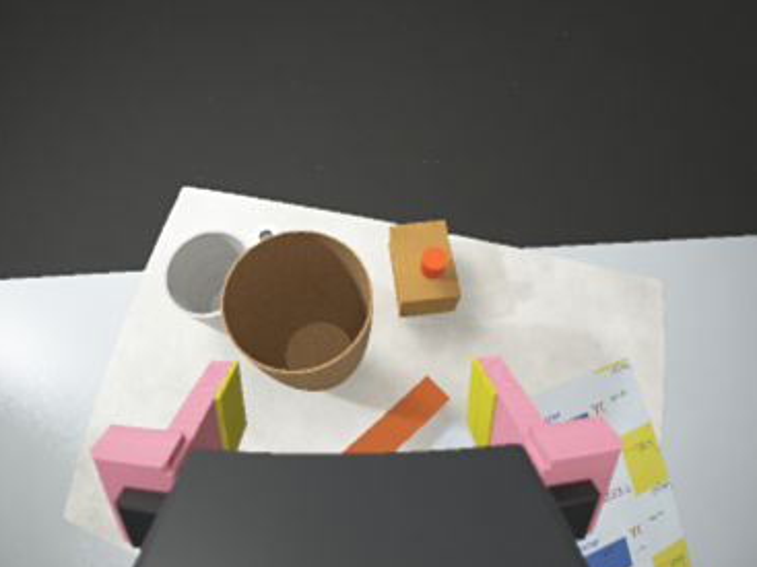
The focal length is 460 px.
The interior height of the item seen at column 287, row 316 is 139mm.
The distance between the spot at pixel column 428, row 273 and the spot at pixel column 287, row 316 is 126mm.
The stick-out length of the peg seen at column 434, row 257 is 21mm.
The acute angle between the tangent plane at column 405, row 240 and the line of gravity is 89°.
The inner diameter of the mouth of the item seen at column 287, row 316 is 93mm.
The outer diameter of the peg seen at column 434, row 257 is 22mm.
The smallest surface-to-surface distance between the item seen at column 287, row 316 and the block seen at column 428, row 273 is 41mm.
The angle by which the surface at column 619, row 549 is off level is 0°.
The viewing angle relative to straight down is 23°.
